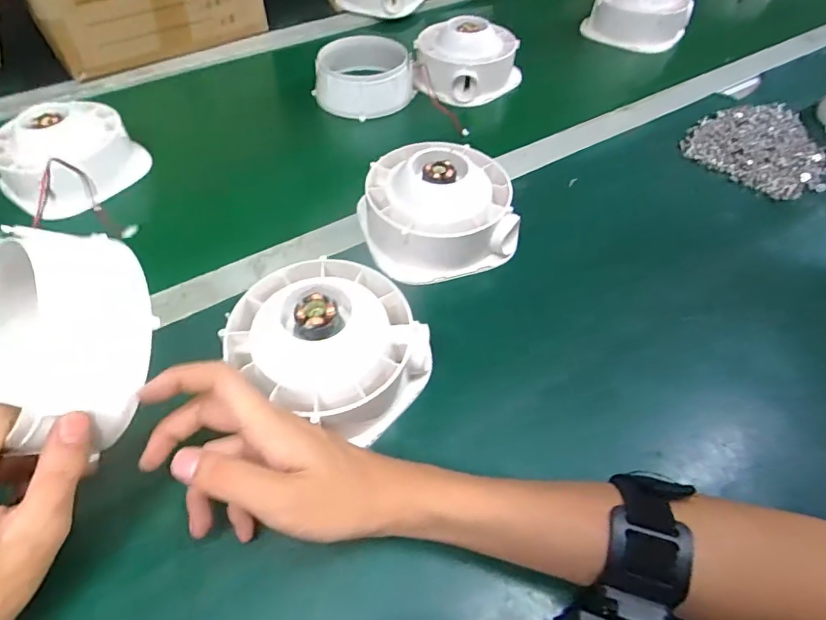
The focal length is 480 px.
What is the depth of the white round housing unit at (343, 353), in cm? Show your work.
Opposite edges: (258, 280), (408, 408)
Actual size ≈ 14.0 cm
Size in pixels = √((408 − 258)² + (408 − 280)²) = 197 px
Depth = focal length × actual size / size in pixels = 480 × 14.0 / 197 = 34.1 cm
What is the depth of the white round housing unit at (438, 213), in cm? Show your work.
Opposite edges: (357, 216), (519, 216)
Actual size ≈ 14.6 cm
Size in pixels = 519 − 357 = 162 px
Depth = focal length × actual size / size in pixels = 480 × 14.6 / 162 = 43.3 cm
